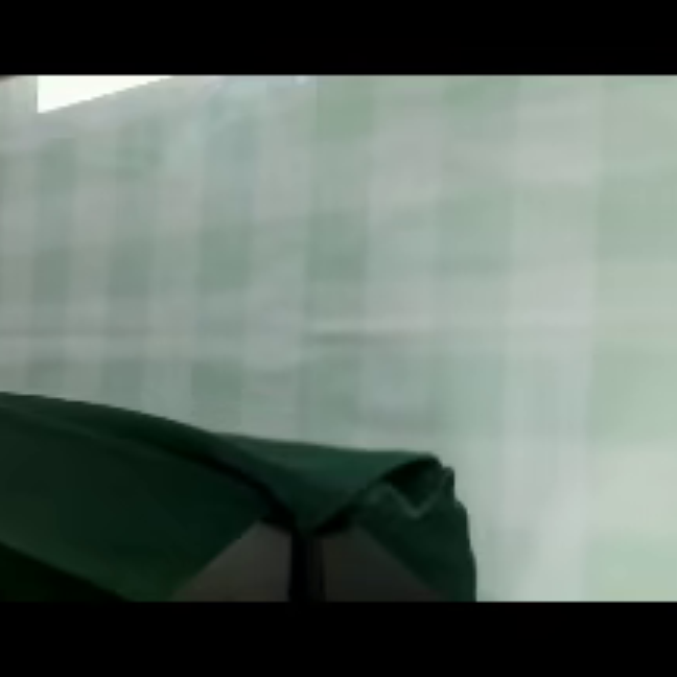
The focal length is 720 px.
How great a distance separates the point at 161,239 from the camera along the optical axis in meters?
0.470

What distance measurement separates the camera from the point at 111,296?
1.595 ft

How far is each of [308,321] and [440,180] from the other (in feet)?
0.347

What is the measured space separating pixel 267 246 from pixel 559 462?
0.674 feet

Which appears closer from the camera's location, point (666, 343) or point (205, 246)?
point (666, 343)

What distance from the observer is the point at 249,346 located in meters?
0.432

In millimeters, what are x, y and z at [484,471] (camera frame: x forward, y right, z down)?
(361, 73, 67)

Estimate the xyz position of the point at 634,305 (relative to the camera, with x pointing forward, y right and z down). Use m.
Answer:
(0.339, 0.135, -0.015)

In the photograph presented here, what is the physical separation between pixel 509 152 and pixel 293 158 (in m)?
0.127

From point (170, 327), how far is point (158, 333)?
0.011 m

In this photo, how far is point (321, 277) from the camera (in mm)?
415

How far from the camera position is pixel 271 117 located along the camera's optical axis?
440 mm

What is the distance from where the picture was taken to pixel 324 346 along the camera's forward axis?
1.348 feet

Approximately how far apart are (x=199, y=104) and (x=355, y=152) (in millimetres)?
122

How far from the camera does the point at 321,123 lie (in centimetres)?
42.4

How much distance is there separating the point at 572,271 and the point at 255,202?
19.0 cm

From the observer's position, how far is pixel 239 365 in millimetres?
434

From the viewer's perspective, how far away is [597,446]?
0.338 m

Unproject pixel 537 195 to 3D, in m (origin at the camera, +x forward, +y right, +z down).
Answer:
(0.365, 0.098, -0.070)

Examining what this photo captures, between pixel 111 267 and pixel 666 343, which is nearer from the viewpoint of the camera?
pixel 666 343
